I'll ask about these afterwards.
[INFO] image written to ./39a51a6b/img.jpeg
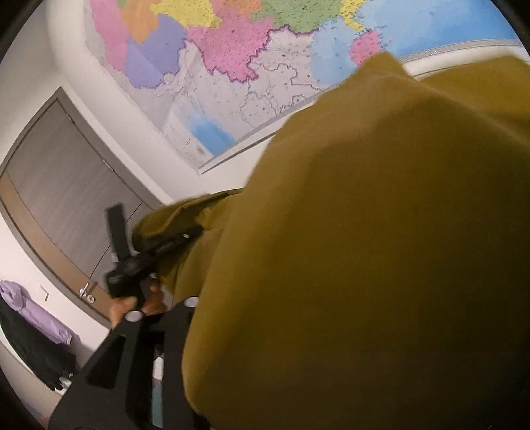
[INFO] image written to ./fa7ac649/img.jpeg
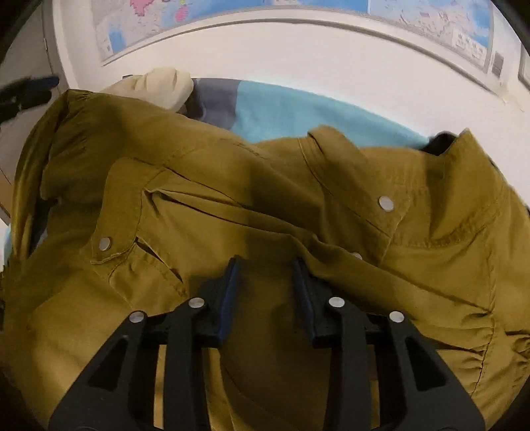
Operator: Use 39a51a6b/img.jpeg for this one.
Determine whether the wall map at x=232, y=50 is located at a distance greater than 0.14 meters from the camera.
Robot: Yes.
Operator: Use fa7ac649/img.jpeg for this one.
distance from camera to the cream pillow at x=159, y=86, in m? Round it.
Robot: Approximately 0.23 meters.
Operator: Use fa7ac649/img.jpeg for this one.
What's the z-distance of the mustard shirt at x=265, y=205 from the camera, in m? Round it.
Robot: About 0.13 meters.
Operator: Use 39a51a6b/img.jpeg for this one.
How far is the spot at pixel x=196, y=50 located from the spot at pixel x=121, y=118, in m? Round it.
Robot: About 0.60 meters apart.
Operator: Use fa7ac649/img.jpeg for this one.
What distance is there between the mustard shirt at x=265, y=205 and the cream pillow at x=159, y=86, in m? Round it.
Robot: About 0.26 meters, straight-line.
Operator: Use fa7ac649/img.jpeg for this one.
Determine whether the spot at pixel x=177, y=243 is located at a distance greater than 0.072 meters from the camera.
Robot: Yes.
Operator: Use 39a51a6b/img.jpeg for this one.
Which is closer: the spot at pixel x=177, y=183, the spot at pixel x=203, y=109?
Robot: The spot at pixel x=203, y=109 is nearer the lens.
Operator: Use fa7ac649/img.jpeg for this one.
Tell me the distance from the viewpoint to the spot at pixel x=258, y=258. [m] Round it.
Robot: I'd estimate 0.12 meters.
